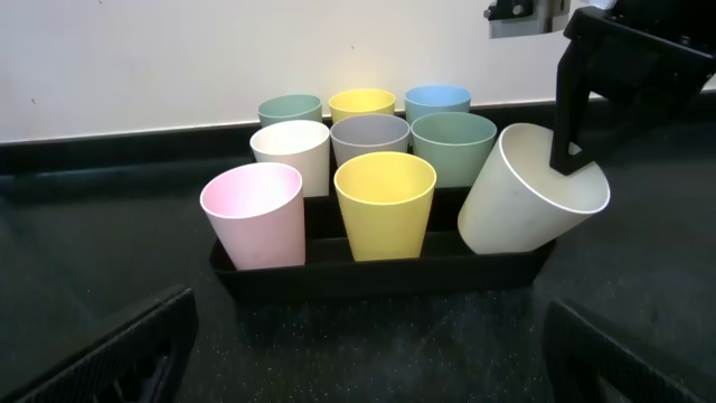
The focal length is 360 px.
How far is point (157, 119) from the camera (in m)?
0.540
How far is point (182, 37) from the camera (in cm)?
48.1
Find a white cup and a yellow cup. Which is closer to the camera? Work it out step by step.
White cup: at (528, 203), depth ~ 22.5 cm
Yellow cup: at (384, 180), depth ~ 31.8 cm
Depths: 22.5 < 31.8
Closer: white cup
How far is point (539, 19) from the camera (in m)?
0.215
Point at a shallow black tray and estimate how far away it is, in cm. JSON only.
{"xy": [449, 269], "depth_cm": 27.7}
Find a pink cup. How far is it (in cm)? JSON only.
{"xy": [252, 196], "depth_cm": 31.9}
